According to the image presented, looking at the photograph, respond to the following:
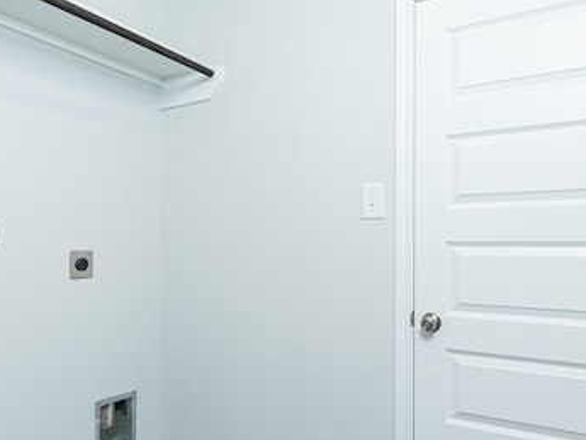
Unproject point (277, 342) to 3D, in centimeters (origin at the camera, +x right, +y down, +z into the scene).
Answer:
(-7, 49, 203)

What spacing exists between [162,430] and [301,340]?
867mm

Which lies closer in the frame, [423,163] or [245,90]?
[423,163]

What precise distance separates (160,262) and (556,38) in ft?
5.62

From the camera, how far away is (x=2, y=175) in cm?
170

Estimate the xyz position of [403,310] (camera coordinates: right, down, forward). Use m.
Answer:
(0.37, 0.31, 1.79)

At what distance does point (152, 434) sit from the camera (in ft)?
7.35

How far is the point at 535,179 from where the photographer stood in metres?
1.62

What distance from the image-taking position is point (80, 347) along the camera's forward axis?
1.93 meters

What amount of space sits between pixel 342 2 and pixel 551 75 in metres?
0.77

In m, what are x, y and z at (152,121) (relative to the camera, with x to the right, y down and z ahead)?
(-0.64, -0.44, 2.32)

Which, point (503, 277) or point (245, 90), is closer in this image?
point (503, 277)

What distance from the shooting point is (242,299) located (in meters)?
2.13

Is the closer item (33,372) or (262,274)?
(33,372)

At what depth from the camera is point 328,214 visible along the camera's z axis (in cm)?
195

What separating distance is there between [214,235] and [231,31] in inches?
33.8

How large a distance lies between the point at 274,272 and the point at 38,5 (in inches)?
48.3

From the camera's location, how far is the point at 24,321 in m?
1.74

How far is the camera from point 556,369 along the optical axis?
1.58m

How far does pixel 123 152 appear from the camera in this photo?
2.16m

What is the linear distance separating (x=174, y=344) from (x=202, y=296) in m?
0.28
